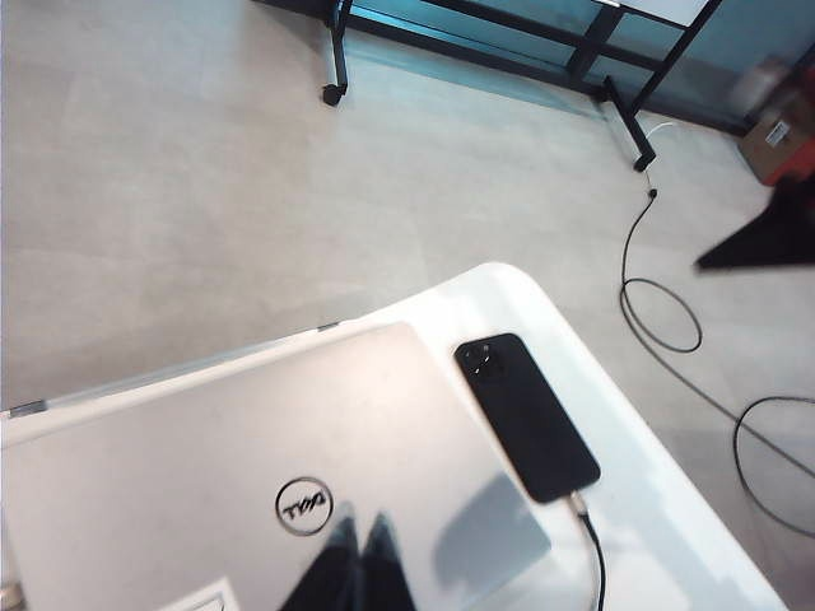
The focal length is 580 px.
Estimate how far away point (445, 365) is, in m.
0.542
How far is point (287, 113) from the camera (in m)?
1.756
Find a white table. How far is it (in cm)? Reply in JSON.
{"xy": [661, 536], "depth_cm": 51.6}
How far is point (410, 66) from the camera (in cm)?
218.3
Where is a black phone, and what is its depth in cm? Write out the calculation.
Position in the image: (525, 415)
Opposite edges: (484, 337), (571, 494)
Size in the image = √((571 - 484)² + (494 - 337)²) = 179 px
Real size ≈ 16.2 cm
Depth = focal length × real size / size in the image = 580 × 16.2 / 179 = 52.5 cm
